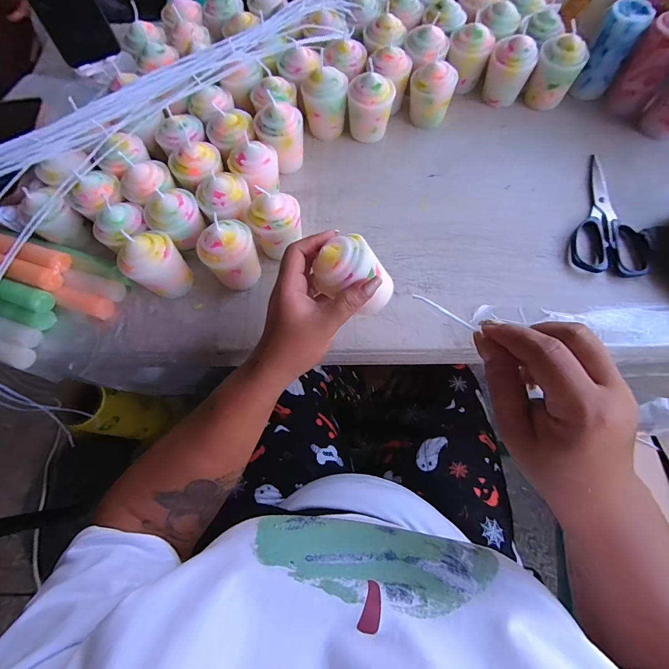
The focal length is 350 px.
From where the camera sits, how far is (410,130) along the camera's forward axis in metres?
0.49

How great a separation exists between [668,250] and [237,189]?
475 millimetres

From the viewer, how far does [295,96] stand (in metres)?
0.44

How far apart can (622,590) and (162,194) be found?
1.624 ft

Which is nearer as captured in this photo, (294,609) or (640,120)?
(294,609)

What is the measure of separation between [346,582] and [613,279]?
410 mm

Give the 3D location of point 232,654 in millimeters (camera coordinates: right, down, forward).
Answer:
(-51, 160, 173)

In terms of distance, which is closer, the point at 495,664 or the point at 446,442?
the point at 495,664

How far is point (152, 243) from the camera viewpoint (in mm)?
348

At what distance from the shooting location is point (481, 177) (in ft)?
1.47

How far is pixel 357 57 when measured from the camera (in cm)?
45.4

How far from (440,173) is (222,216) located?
0.930ft

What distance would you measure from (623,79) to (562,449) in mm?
538

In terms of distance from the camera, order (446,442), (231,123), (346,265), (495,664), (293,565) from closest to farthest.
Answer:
1. (495,664)
2. (293,565)
3. (346,265)
4. (231,123)
5. (446,442)

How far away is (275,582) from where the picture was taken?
20.3 cm

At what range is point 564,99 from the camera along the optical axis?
1.636 feet

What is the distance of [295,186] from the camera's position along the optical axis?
0.45 meters

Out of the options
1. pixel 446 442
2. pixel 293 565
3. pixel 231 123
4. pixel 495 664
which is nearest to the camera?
pixel 495 664

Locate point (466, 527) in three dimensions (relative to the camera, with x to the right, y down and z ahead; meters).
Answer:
(0.151, 0.220, 0.396)

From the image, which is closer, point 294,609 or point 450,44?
point 294,609

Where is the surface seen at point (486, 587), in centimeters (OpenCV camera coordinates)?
(9.3, 15.4, 21.1)

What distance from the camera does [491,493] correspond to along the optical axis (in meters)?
0.43

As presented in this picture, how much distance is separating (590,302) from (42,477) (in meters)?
1.42
